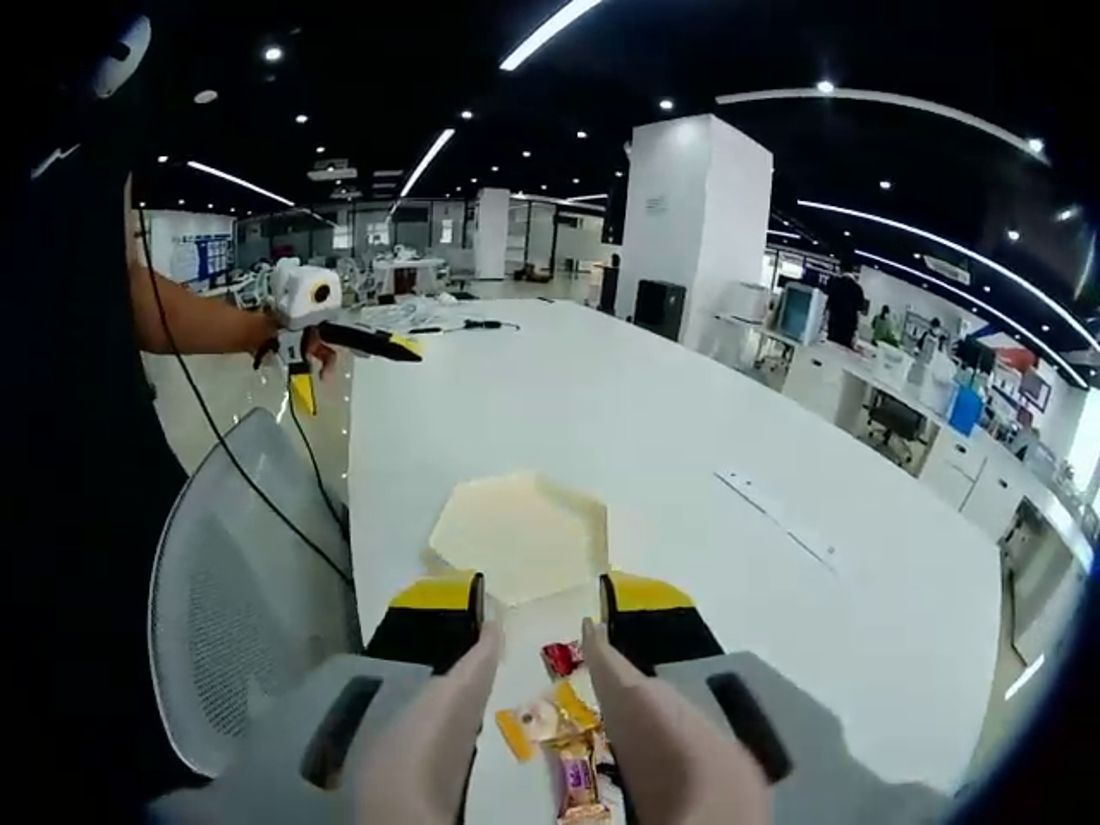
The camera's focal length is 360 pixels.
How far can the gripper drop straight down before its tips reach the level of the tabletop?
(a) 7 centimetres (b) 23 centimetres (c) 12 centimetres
b
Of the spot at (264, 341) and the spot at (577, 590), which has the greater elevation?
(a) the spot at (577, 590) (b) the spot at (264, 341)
b
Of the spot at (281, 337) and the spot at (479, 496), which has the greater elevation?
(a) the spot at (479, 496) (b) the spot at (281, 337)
b
